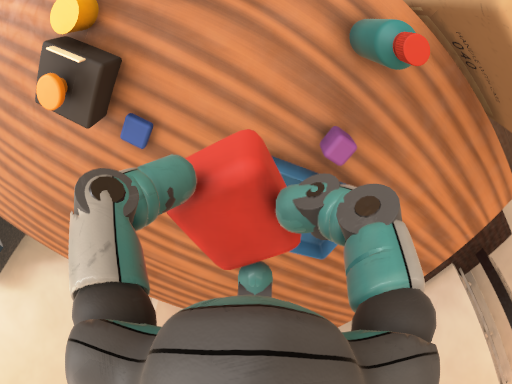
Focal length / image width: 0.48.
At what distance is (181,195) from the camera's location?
0.100 metres

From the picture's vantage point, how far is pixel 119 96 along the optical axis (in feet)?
1.106

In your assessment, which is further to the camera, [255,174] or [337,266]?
[337,266]

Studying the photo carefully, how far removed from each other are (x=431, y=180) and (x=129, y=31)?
1.997 ft

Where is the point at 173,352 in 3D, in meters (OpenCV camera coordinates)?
(-0.011, 0.021, 0.027)

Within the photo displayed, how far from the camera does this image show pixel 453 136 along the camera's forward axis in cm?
35.9

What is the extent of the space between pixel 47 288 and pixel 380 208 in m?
1.726

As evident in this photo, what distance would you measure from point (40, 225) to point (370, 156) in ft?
2.934

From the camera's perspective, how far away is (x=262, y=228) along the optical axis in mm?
128

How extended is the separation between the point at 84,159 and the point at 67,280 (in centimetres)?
128.3

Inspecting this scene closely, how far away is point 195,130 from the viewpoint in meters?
0.378

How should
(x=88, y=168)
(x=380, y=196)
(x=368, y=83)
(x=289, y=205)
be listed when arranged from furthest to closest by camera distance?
1. (x=88, y=168)
2. (x=368, y=83)
3. (x=289, y=205)
4. (x=380, y=196)

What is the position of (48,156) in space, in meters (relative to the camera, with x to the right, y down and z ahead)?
(-0.456, -0.078, 0.403)

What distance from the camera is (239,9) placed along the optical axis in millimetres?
264

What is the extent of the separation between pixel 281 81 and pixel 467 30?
303mm

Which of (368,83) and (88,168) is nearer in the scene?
(368,83)

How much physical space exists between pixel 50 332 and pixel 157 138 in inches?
55.90

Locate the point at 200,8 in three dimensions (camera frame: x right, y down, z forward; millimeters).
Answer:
(-75, -247, 262)

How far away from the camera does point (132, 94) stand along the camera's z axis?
0.337 meters

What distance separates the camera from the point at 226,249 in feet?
0.451

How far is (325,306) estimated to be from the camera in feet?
2.450

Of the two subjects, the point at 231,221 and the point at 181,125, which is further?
the point at 181,125

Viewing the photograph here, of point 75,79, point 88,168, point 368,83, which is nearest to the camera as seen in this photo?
point 75,79
